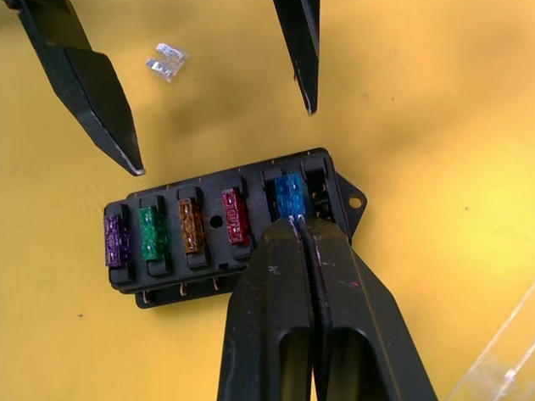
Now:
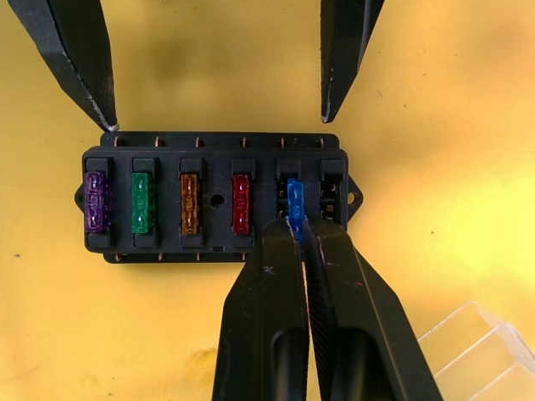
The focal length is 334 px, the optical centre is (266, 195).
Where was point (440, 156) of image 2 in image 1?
[444, 134]
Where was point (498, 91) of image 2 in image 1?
[484, 61]
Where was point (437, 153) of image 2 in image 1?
[439, 132]
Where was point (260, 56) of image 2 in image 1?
[254, 98]
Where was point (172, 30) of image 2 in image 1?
[182, 99]
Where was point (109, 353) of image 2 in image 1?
out of view
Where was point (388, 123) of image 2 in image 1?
[382, 119]
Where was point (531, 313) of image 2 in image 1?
out of view
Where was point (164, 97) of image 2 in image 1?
[183, 151]
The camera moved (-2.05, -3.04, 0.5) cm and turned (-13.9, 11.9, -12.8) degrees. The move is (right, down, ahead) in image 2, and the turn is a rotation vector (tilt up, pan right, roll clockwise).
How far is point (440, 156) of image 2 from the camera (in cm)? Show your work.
Same point in image 1: (444, 134)
Lens distortion: small
Without the rotation = (444, 134) rotated by (13.9, -11.9, 12.8) degrees = (388, 88)
Disparity in y = 88 - 156 = -68 px
Pixels from centre = 88 - 195 = -107 px
Depth = (focal length · move down - pixels from centre · move ahead) / disparity = (334 · (-3.04) - (-107) · 0.5) / (-68) = (-1015.36 - (-53.5)) / (-68) = -961.86 / (-68) = 14.1 cm
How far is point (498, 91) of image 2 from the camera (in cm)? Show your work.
Same point in image 1: (484, 61)
Lens distortion: too large to triangulate
Estimated depth ≈ 14.4 cm
